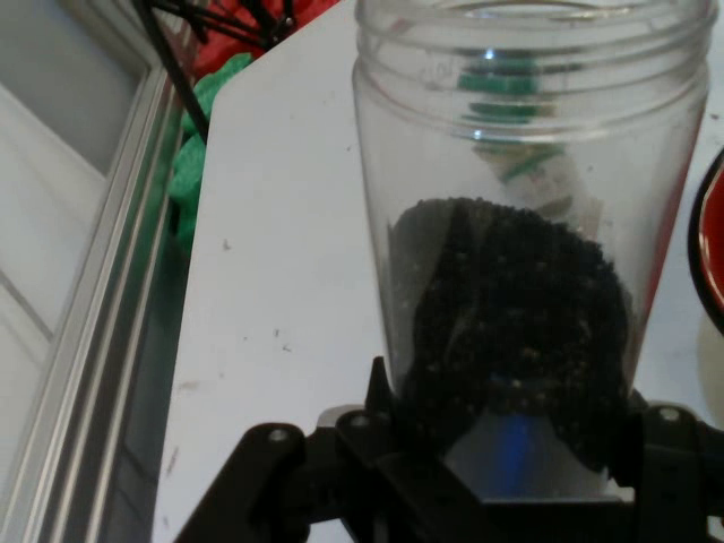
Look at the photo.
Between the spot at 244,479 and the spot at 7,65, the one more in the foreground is the spot at 244,479.
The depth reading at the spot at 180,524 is 39.3 centimeters.
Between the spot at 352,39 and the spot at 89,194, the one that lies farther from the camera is the spot at 89,194.
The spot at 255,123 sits 66.8 centimeters from the camera.
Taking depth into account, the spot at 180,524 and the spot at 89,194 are 55.8 centimeters apart.
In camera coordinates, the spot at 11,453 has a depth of 59.1 centimeters.
